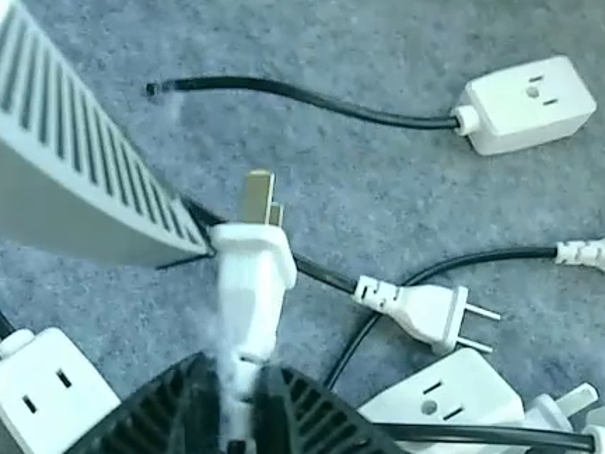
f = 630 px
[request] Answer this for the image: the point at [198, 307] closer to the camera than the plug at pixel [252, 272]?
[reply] nope
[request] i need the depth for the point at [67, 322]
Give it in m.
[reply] The camera is 0.216 m from the point at [67, 322].
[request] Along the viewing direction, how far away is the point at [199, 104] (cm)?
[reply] About 26.2 cm.
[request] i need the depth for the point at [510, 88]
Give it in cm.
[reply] 26.0 cm from the camera.
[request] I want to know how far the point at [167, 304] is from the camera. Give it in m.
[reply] It's about 0.224 m away.
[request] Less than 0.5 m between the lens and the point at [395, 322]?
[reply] yep
